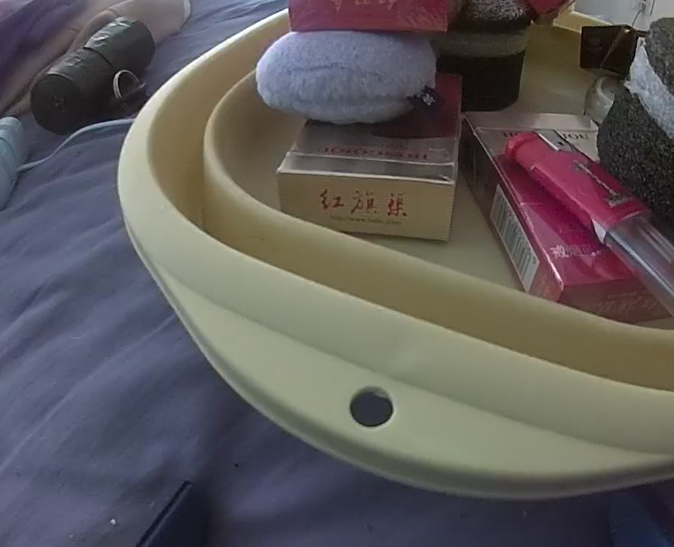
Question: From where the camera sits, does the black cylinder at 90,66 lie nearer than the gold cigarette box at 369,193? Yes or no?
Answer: No

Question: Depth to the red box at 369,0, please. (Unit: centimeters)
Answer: The camera sees the red box at 369,0 at a depth of 10.8 centimeters.

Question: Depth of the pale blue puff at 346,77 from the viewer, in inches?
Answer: The estimated depth of the pale blue puff at 346,77 from the camera is 4.6 inches.

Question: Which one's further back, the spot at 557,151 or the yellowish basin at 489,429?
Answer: As for the spot at 557,151 and the yellowish basin at 489,429, the farther away is the spot at 557,151.

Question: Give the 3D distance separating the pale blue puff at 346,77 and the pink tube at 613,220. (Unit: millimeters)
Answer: The distance from the pale blue puff at 346,77 to the pink tube at 613,220 is 75 millimeters.

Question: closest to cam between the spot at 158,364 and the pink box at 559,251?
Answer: Between the pink box at 559,251 and the spot at 158,364, the nearer to the camera turns out to be the pink box at 559,251.

